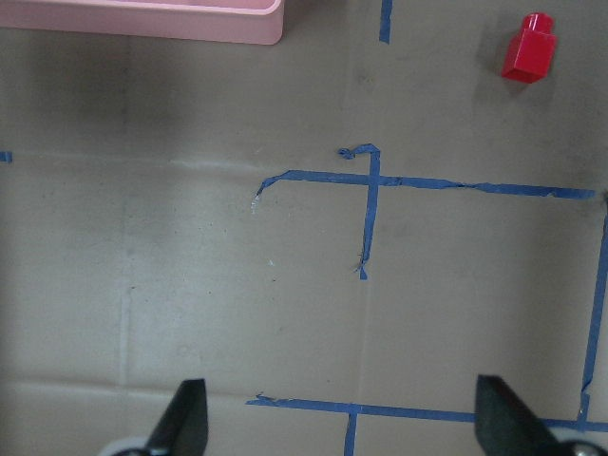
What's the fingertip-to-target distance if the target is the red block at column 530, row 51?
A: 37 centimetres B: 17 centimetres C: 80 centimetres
A
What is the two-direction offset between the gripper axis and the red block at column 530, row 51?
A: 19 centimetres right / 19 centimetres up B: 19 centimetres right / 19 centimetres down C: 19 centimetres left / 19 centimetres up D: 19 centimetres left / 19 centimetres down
A
